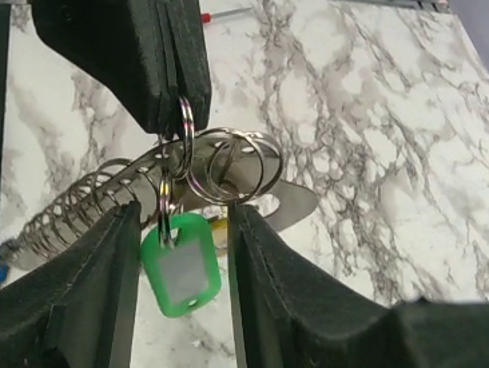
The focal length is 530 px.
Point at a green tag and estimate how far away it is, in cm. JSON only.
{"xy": [182, 270], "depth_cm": 14.9}
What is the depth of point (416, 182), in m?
0.65
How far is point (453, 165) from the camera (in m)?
0.69
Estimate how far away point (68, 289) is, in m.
0.09
